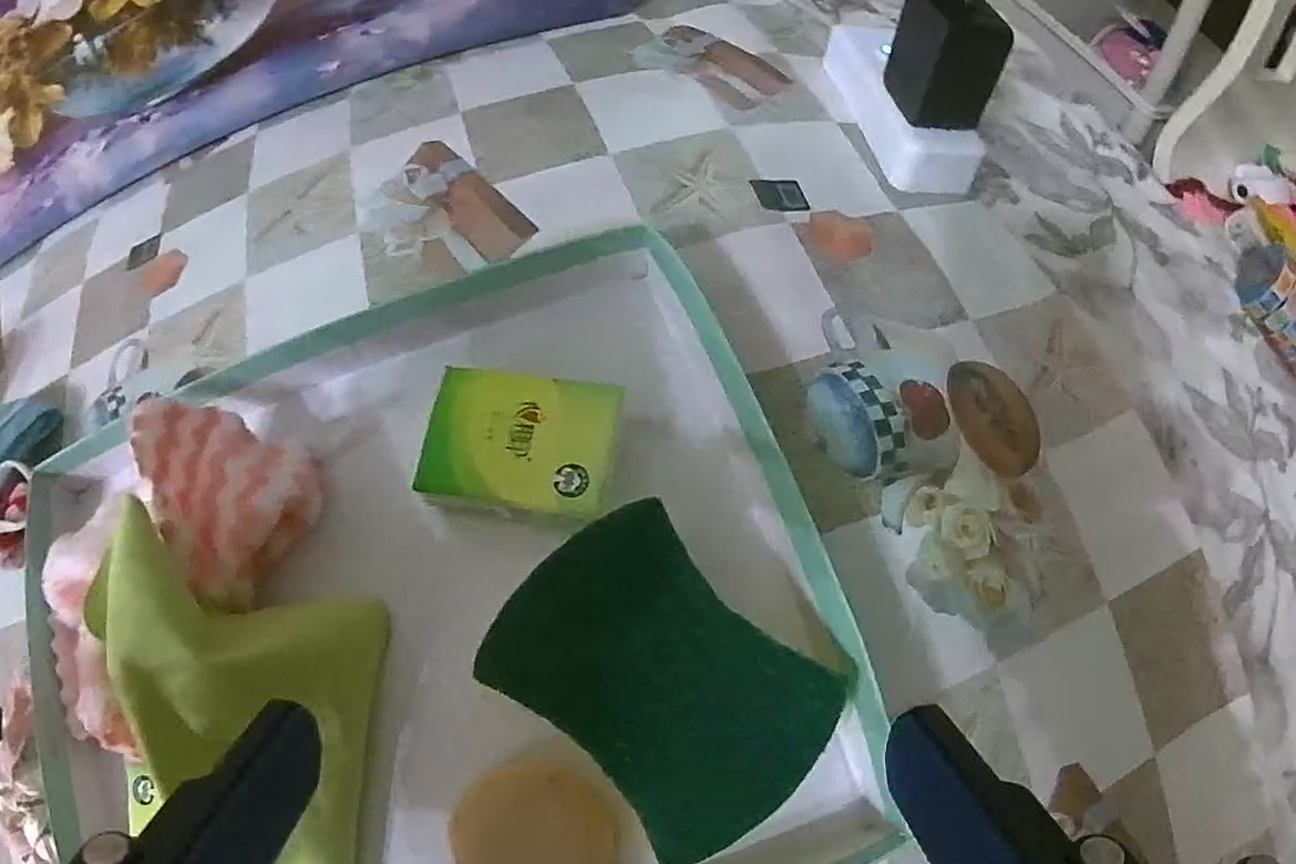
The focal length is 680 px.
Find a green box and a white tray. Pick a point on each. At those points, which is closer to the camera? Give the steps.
Green box: at (520, 442), depth ~ 21.5 cm
White tray: at (606, 307), depth ~ 25.6 cm
Comparison: 21.5 < 25.6
Closer to the camera: green box
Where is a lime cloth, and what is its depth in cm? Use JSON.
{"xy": [194, 672], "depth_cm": 16.2}
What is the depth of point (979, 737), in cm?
19.7
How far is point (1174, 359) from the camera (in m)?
0.241
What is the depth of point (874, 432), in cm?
23.7
